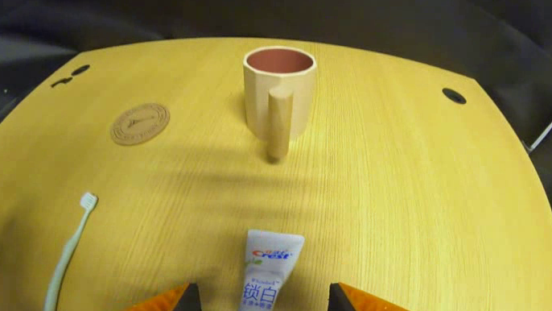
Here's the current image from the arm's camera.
**Question:** Please tell me the depth of the surface at 160,29 as seen from the camera.
**Answer:** 0.521 metres

**Question:** Please tell me the depth of the surface at 188,22 as seen from the camera.
**Answer:** 0.500 metres

**Question:** Please tell me the depth of the surface at 133,30 as seen from the camera.
**Answer:** 0.515 metres

**Question:** Please tell me the depth of the surface at 166,110 as seen from the camera.
**Answer:** 0.350 metres

**Question:** Please tell me the depth of the surface at 70,291 as seen from the camera.
**Answer:** 0.162 metres

**Question:** Please tell me the depth of the surface at 123,171 as seen from the camera.
**Answer:** 0.272 metres

**Question:** Camera distance of the surface at 265,68?
**Answer:** 0.309 metres

